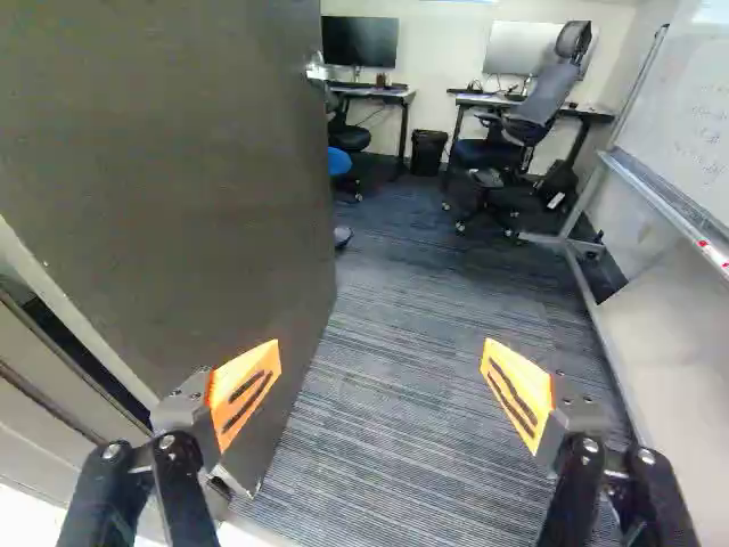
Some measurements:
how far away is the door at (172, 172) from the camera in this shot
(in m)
The door at (172, 172) appears at a camera distance of 0.4 metres.
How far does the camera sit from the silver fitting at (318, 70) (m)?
The image puts the silver fitting at (318, 70) at a depth of 0.7 metres.
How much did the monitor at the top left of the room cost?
Can't tell from the photo
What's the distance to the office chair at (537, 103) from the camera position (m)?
In this image, the depth of the office chair at (537, 103) is roughly 1.7 metres.
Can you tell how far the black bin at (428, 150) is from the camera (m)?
The distance from the camera to the black bin at (428, 150) is 2.8 metres.
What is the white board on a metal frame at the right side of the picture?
A whiteboard
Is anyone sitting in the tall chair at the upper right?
No, that chair is empty.
